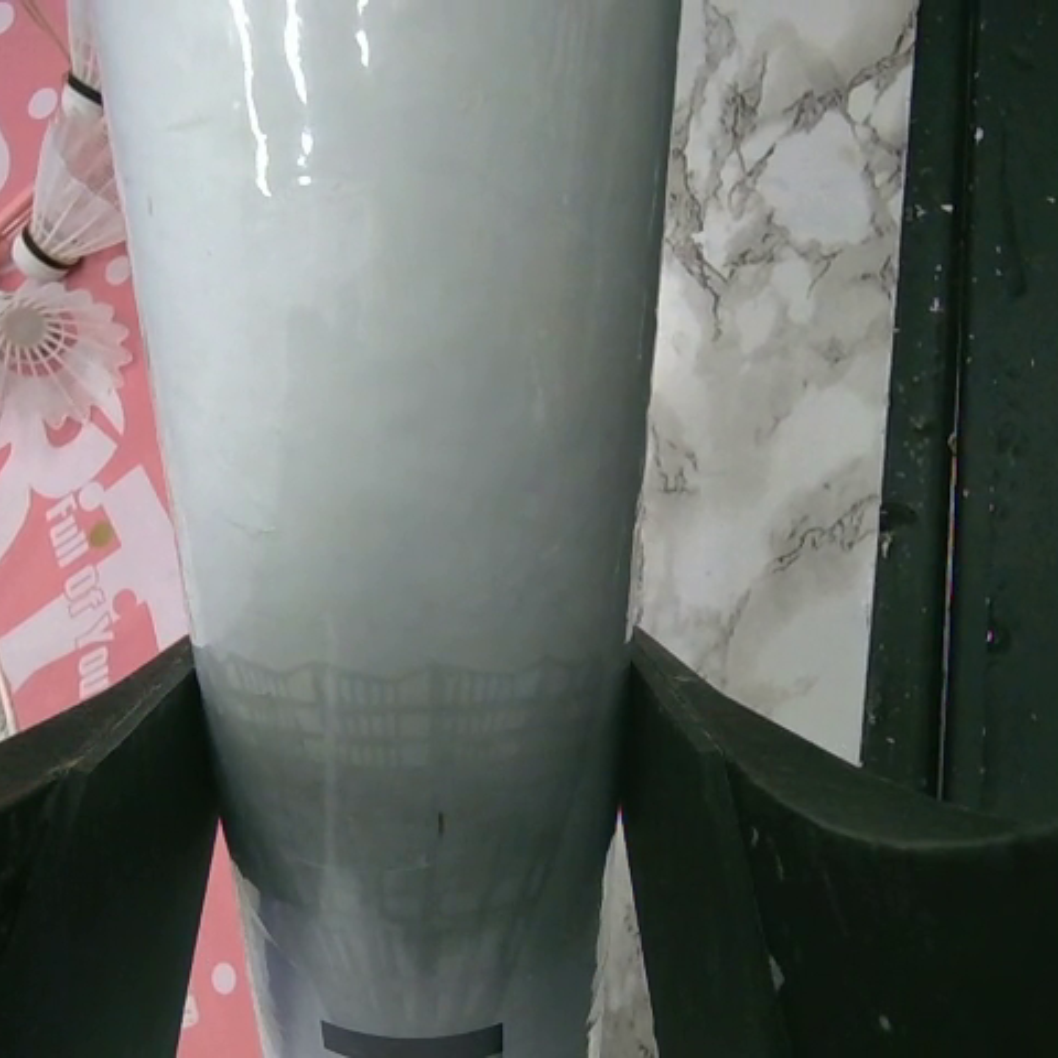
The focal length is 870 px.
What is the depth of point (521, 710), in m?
0.100
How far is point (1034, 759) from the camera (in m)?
0.261
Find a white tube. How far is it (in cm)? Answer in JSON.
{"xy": [395, 199], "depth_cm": 7.8}
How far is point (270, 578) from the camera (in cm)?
9.4
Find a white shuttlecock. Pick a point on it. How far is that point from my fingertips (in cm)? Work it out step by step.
Where the fingertips would meet: at (425, 648), depth ≈ 14.9 cm
White shuttlecock: at (51, 353), depth ≈ 40.9 cm
Ahead = object depth - fingertip depth = 40.9 - 14.9 = 26.0 cm
Right of the fingertips ≈ -18.9 cm
Down from the fingertips ≈ -10.7 cm
Straight-line distance = √(ahead² + right² + down²) = √(26.0² + (-18.9)² + (-10.7)²) = 33.9 cm
